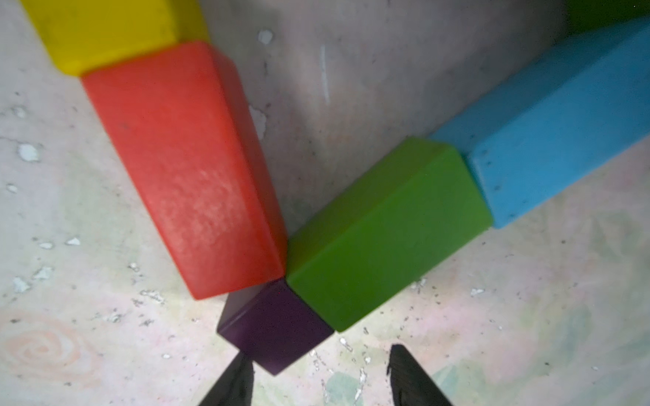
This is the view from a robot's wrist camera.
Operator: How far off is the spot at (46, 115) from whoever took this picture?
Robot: 3.0 in
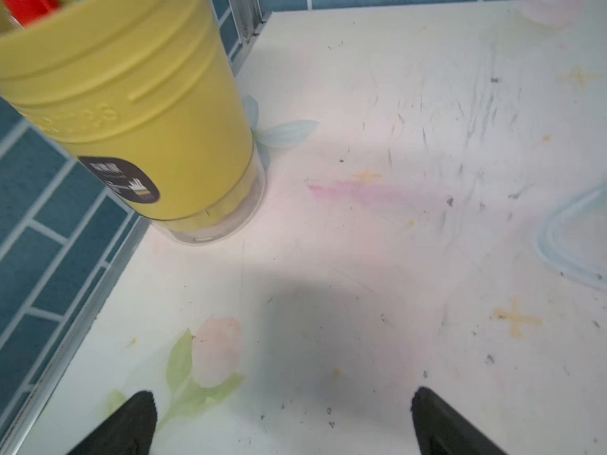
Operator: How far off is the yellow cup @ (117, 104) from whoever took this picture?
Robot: 4.6 in
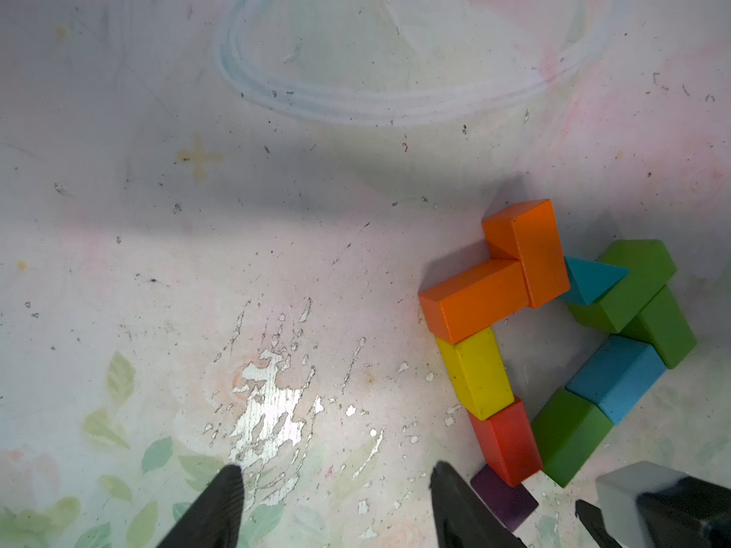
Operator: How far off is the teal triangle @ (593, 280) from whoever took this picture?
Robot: 8.8 in
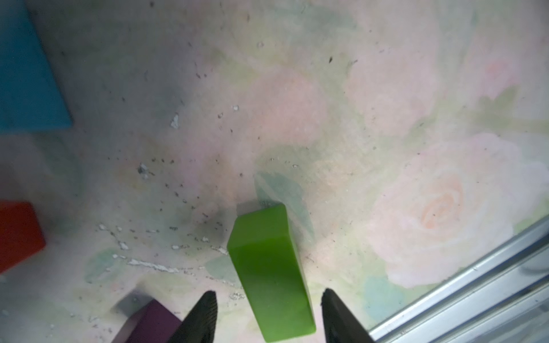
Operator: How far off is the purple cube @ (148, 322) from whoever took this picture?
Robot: 4.7 in
